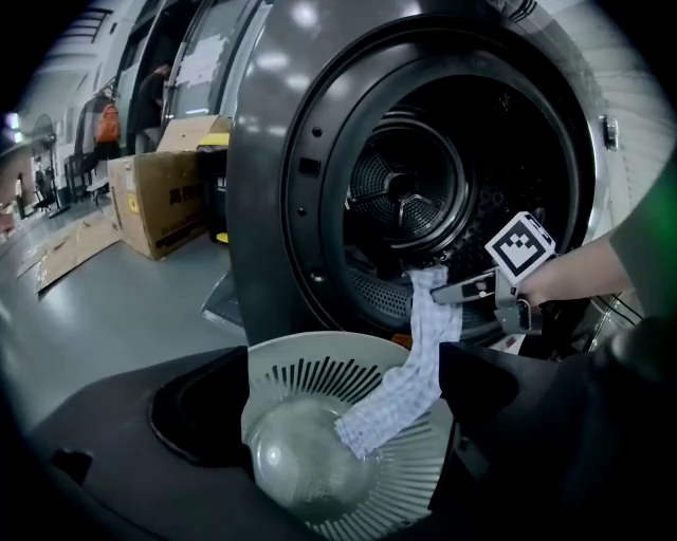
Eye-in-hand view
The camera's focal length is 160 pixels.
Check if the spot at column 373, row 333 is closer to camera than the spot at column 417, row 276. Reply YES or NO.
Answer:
YES
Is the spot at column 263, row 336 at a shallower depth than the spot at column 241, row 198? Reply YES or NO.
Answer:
NO
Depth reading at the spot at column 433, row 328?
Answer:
about 8.6 inches
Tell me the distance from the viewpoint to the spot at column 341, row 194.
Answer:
about 5.4 inches
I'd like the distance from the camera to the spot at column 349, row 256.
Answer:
about 10.5 inches
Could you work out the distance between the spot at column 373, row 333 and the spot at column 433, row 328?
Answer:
about 3.7 inches
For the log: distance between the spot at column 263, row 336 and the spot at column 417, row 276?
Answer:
about 11.4 inches
